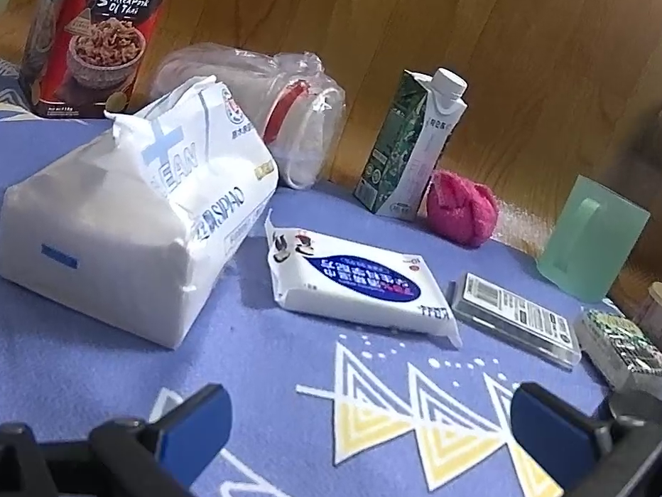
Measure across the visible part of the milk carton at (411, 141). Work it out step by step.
Actual span ≈ 5.5 cm
Edge pixels: (380, 128), (441, 154)
Apparent span = √((441 - 380)² + (154 - 128)²) = 66 px
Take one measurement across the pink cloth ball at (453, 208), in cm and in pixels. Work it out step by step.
Actual span ≈ 6.6 cm
Edge pixels: (425, 197), (496, 225)
Apparent span = √((496 - 425)² + (225 - 197)²) = 76 px
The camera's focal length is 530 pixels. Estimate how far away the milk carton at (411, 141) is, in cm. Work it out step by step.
Distance = focal length × actual span / apparent span = 530 × 5.5 / 66 = 44.2 cm
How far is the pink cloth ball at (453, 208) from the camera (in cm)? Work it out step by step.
Distance = focal length × actual span / apparent span = 530 × 6.6 / 76 = 46.0 cm
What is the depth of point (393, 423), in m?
0.207
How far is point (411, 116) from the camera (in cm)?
41.2
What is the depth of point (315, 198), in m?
0.402
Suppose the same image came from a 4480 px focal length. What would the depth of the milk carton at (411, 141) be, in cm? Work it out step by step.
Distance = focal length × actual span / apparent span = 4480 × 5.5 / 66 = 373.3 cm
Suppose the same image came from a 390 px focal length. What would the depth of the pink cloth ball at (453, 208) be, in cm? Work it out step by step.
Distance = focal length × actual span / apparent span = 390 × 6.6 / 76 = 33.9 cm
